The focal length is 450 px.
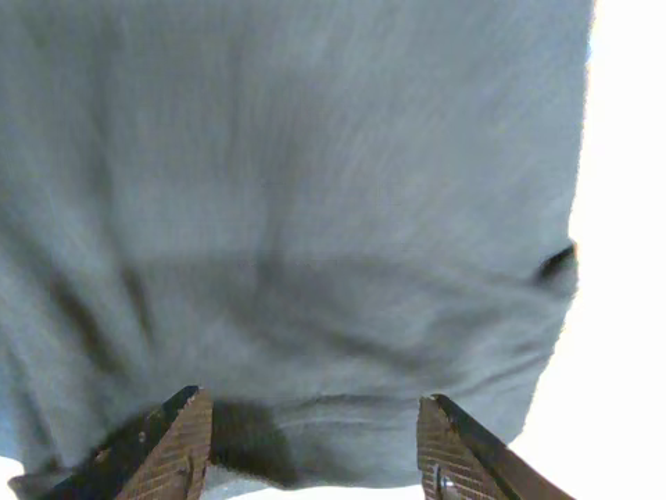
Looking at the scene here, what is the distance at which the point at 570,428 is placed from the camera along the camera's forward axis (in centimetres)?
29.7

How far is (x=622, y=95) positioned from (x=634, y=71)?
0.015 meters

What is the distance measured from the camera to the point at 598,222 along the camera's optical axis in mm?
287

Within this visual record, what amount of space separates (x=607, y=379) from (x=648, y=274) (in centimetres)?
7.4

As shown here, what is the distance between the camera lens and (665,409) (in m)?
0.308

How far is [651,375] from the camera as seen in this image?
0.997 ft

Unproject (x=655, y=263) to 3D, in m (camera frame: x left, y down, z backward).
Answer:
(-0.210, 0.009, -0.298)

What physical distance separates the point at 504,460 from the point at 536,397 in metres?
0.255

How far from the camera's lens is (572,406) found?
0.295 meters

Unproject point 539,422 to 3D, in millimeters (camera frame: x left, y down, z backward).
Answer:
(-132, 111, -292)

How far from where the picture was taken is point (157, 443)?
0.217ft

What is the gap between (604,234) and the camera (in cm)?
28.9

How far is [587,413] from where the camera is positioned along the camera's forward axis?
298 millimetres

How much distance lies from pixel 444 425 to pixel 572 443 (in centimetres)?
27.6

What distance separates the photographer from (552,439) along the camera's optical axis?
0.295 metres

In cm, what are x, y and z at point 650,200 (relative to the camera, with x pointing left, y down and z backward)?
(-20.0, -3.1, -29.0)
